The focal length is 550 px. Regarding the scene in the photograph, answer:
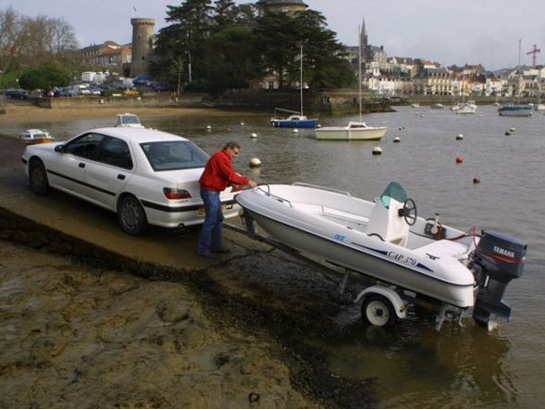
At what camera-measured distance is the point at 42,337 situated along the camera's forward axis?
5410 millimetres

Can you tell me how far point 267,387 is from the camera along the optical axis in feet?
15.6

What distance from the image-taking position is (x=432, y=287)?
5.92 m

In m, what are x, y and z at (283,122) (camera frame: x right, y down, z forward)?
(1.13, -8.29, 55.19)

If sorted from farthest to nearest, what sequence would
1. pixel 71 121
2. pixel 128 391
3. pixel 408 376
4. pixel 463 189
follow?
pixel 71 121, pixel 463 189, pixel 408 376, pixel 128 391

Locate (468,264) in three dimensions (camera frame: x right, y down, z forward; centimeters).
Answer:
(229, 70, 640)

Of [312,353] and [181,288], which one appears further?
[181,288]

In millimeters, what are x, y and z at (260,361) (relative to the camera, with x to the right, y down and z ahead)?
(-115, 1489, 5192)

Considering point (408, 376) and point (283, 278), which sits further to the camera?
point (283, 278)

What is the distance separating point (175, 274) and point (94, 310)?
1.30 meters

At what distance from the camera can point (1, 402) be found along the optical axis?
4.28m

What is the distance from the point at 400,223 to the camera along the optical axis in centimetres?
704

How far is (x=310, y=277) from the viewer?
307 inches

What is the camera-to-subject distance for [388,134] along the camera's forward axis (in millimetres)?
49232

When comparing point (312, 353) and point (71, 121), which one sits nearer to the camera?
point (312, 353)

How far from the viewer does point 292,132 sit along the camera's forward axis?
50216 millimetres

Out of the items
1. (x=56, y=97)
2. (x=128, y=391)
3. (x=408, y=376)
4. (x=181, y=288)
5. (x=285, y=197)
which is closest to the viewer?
(x=128, y=391)

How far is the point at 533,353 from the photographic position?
254 inches

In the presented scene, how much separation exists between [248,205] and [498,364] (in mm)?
3582

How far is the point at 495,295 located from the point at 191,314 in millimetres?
3464

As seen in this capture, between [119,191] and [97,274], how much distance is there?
58.9 inches

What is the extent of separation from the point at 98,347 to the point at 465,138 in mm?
45383

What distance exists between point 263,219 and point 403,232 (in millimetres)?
1835
